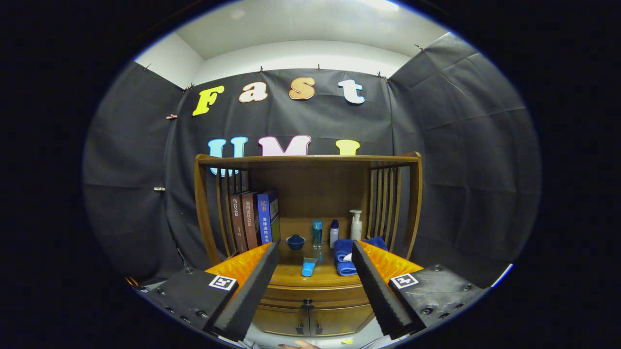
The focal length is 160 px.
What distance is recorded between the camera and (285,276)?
1.253 ft

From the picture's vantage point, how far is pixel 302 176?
68.4cm

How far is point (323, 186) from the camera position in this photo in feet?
2.25

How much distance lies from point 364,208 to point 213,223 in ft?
3.34

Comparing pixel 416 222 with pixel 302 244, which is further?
pixel 302 244

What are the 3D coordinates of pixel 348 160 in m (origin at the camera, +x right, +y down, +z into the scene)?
(0.070, -0.049, 0.321)

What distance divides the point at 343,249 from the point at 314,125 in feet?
2.78

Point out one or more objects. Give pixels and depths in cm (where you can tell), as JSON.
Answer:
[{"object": "folded blue towel", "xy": [345, 257], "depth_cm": 40.7}, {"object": "small blue bowl", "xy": [295, 241], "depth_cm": 56.3}, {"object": "cabinet", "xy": [310, 317]}, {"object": "countertop", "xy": [291, 277], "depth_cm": 37.8}, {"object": "drawer", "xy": [315, 294], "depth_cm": 31.8}, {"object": "slim teal bottle", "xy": [317, 234], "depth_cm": 58.8}]

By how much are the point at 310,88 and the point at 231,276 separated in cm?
121.8

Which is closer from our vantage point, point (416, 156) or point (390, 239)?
point (416, 156)

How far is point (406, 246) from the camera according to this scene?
1.077 feet

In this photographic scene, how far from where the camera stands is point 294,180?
2.240 feet

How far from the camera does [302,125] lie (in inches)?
38.02

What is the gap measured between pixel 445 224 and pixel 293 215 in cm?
83.4

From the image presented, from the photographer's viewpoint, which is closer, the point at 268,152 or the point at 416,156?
the point at 416,156

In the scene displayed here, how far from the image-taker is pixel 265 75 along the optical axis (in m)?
0.94

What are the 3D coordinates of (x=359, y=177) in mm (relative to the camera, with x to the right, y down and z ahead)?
(203, -20, 691)

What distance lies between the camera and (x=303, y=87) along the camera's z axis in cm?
96.1
